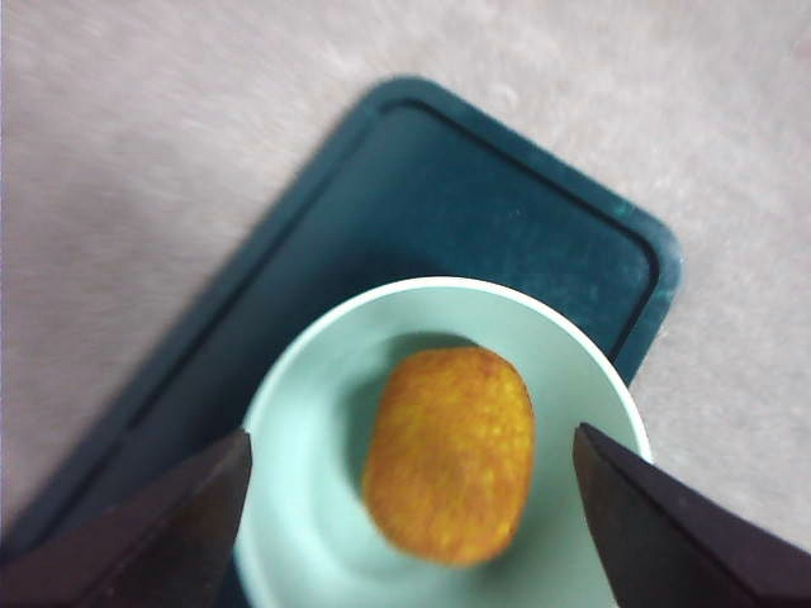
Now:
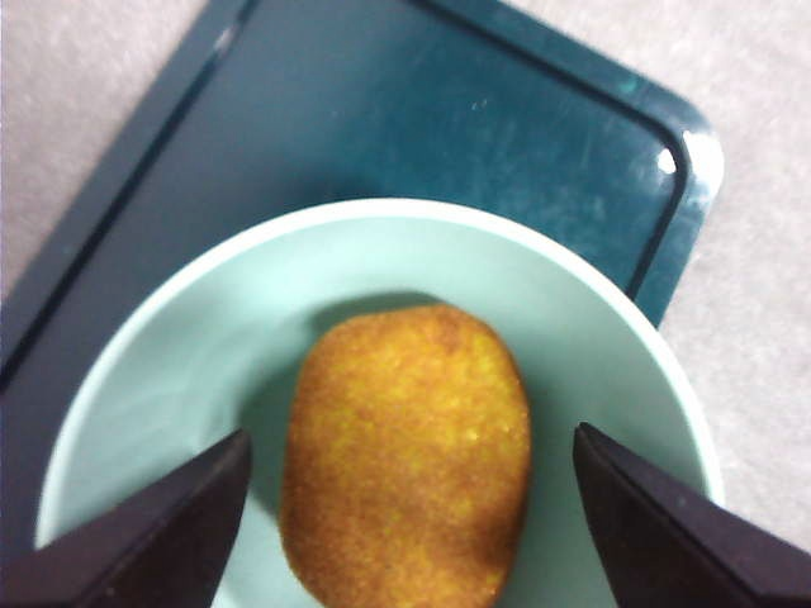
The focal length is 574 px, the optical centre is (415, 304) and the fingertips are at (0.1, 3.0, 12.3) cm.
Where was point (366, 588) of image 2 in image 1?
[421, 526]
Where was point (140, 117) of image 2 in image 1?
[280, 202]
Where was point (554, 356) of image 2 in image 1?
[554, 389]
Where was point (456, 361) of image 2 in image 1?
[490, 383]
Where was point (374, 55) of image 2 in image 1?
[443, 176]
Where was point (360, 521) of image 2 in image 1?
[421, 479]
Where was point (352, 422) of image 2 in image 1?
[422, 414]
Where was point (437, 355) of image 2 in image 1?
[478, 378]
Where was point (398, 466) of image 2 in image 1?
[449, 444]
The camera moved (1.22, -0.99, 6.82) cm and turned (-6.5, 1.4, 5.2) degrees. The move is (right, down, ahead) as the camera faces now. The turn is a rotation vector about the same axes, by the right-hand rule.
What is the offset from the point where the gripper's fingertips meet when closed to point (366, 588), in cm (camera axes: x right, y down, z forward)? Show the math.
Match in image 1: (421, 526)
Lens distortion: small
With the camera's turn undone = (421, 526) rotated by (6.5, -1.4, -5.2) degrees = (423, 453)
Parallax in y = 453 - 588 = -135 px
Pixels from centre = 453 - 304 = 149 px
Depth = (focal length * move down - pixels from centre * move ahead) / parallax = (574 * (-0.99) - 149 * 6.82) / (-135) = (-568.26 - 1016.18) / (-135) = -1584.44 / (-135) = 11.7 cm
Right of the camera = (x - centre x) * depth / focal length = (366 - 415) * 11.7 / 574 = -1.0 cm
Down from the camera = (y - centre y) * depth / focal length = (588 - 304) * 11.7 / 574 = 5.8 cm
Offset = (right, down, depth) - fingertips = (-1.0, 5.8, 11.7) - (0.1, 3.0, 12.3) = (-1.1, 2.8, -0.6) cm
Between the fingers? no
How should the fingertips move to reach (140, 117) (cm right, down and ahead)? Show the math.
Match in image 1: (280, 202)
Lens distortion: small
With the camera's turn undone = (280, 202) rotated by (6.5, -1.4, -5.2) degrees = (249, 146)
Parallax in x = 249 - 140 = 109 px
Pixels from centre = 249 - 415 = -166 px
Depth = (focal length * move right - pixels from centre * move ahead) / parallax = (574 * 1.22 - (-166) * 6.82) / 109 = (700.28 - (-1132.12)) / 109 = 1832.4 / 109 = 16.8 cm
Right of the camera = (x - centre x) * depth / focal length = (140 - 415) * 16.8 / 574 = -8.0 cm
Down from the camera = (y - centre y) * depth / focal length = (117 - 304) * 16.8 / 574 = -5.5 cm
Offset = (right, down, depth) - fingertips = (-8.0, -5.5, 16.8) - (0.1, 3.0, 12.3) = (-8.1, -8.5, 4.5) cm
Between the fingers? no
